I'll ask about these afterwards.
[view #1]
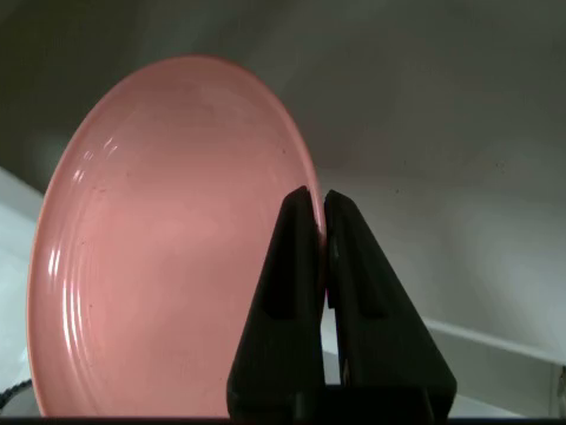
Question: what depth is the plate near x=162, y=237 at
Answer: around 17.2 cm

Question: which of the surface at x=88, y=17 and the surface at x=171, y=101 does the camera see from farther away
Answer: the surface at x=88, y=17

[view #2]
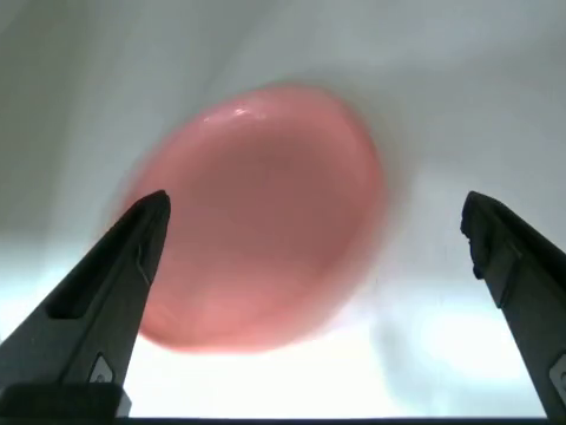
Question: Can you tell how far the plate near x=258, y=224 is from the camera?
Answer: around 22.0 cm

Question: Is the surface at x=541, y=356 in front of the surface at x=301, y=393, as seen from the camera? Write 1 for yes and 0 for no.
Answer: 1

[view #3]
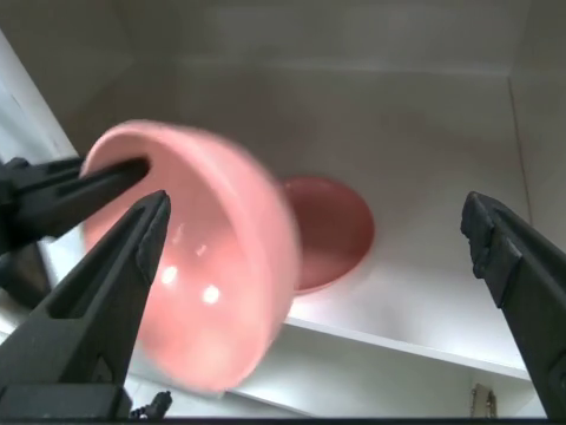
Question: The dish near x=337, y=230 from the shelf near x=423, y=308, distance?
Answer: around 11.3 cm

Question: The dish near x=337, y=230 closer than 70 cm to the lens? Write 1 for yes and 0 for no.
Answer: 1

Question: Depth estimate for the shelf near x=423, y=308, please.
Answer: around 34.7 cm

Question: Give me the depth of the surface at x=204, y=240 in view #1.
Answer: around 16.1 cm

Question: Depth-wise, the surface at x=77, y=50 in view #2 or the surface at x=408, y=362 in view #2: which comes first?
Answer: the surface at x=408, y=362 in view #2

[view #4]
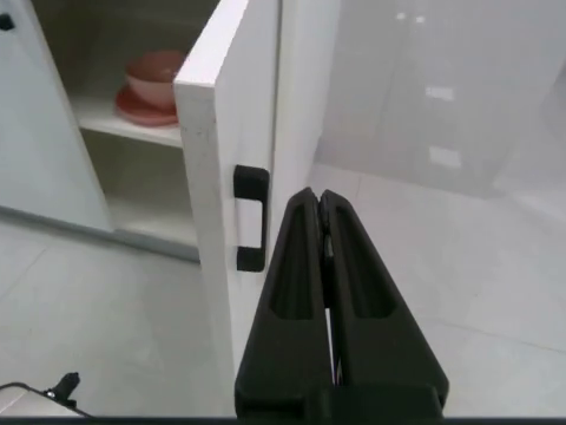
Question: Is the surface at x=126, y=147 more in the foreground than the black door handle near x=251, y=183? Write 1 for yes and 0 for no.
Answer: 0

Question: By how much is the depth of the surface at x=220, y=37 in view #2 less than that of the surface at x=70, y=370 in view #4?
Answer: 49.3 cm

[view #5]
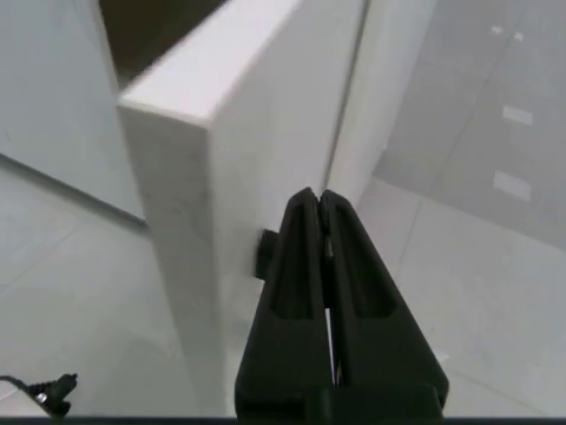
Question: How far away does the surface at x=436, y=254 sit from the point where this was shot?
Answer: around 100.0 cm

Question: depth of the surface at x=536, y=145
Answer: around 95.7 cm

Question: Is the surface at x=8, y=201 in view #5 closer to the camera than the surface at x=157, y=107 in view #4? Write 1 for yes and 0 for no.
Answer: 0

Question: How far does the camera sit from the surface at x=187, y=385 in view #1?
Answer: around 15.3 cm

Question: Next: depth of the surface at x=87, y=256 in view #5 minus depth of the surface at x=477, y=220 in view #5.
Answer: around -15.5 cm

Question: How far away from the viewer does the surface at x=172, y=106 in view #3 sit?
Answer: around 63.0 cm

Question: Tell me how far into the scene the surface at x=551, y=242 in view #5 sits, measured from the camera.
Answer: around 103.2 cm

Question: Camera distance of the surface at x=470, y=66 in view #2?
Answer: around 21.2 cm

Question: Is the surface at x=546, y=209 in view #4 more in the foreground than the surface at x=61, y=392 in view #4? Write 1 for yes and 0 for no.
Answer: 0

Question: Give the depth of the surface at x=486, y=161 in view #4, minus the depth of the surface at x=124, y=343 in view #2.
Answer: 110.0 cm

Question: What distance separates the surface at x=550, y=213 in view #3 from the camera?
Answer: around 34.4 cm

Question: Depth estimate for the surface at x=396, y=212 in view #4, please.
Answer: around 116.1 cm

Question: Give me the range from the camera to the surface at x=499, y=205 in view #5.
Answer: around 110.4 cm

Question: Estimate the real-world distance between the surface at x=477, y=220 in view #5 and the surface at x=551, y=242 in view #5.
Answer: around 20.0 cm

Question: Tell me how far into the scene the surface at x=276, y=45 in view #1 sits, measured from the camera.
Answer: around 31.0 cm

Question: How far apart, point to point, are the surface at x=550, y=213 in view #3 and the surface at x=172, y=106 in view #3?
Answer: around 54.0 cm

